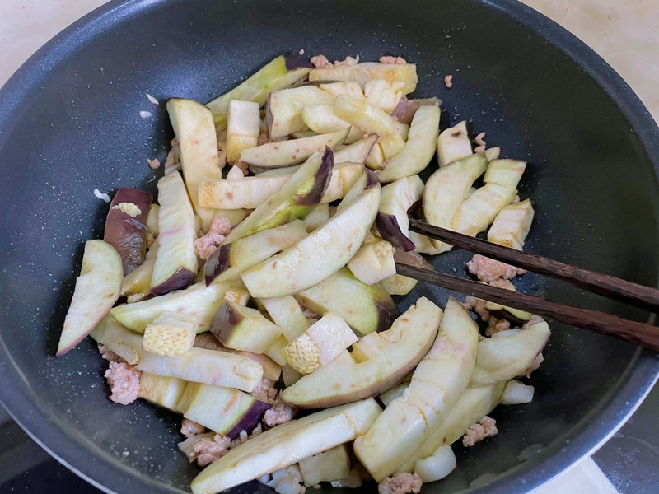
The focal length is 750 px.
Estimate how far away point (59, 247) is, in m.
0.346
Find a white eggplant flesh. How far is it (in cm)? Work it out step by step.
Position in the image: (415, 146)
Edge pixels: (392, 181), (438, 107)
Span in the image = √((438 - 392)² + (181 - 107)²) = 87 px
Physical span ≈ 4.4 cm
Depth = focal length × physical span / span in the image = 750 × 4.4 / 87 = 37.9 cm
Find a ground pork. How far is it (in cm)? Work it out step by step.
Position in the image: (492, 269)
Edge pixels: (467, 264), (525, 272)
Span in the image = √((525 - 467)² + (272 - 264)²) = 59 px
Physical span ≈ 2.8 cm
Depth = focal length × physical span / span in the image = 750 × 2.8 / 59 = 35.6 cm
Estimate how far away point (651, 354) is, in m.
0.277
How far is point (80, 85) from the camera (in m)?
0.358
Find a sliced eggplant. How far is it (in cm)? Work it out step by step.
Position in the image: (423, 395)
Edge pixels: (371, 474), (473, 319)
Span in the image = √((473 - 371)² + (474 - 319)²) = 186 px
Physical span ≈ 7.4 cm
Depth = focal length × physical span / span in the image = 750 × 7.4 / 186 = 29.8 cm
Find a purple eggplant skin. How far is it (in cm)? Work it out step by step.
Position in the image: (128, 227)
Edge pixels: (125, 275), (129, 188)
Span in the image = √((129 - 125)² + (275 - 188)²) = 87 px
Physical span ≈ 4.1 cm
Depth = focal length × physical span / span in the image = 750 × 4.1 / 87 = 35.3 cm
